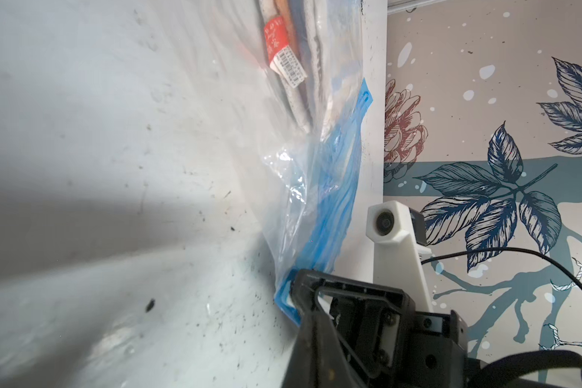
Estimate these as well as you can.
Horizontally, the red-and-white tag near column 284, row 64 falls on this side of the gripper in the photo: left
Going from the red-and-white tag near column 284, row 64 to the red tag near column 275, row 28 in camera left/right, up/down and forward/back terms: 0.5 cm to the left, 1.7 cm up and 0.7 cm back.
